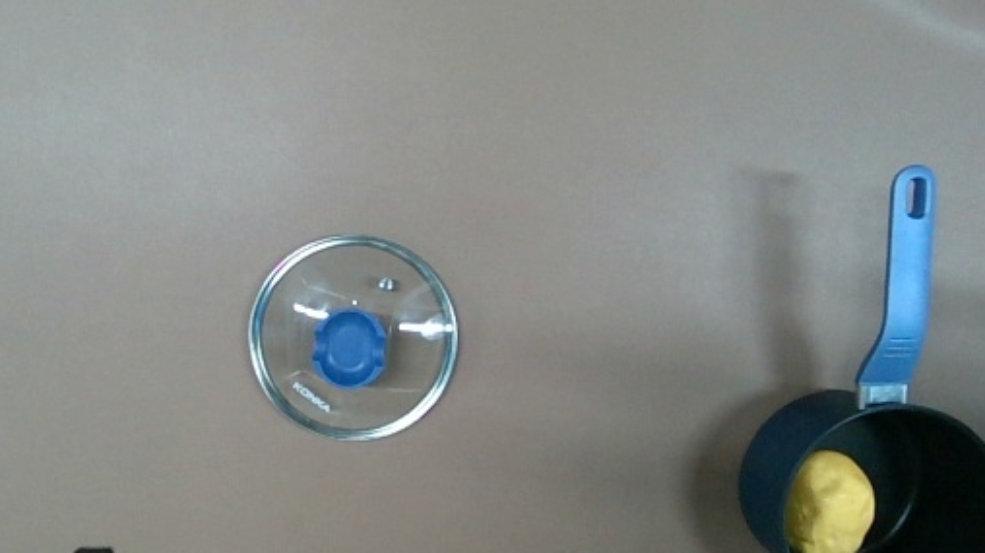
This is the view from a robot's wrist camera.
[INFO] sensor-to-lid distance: 22.8 in.
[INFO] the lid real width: 6.8 in.
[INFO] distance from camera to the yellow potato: 23.1 in.
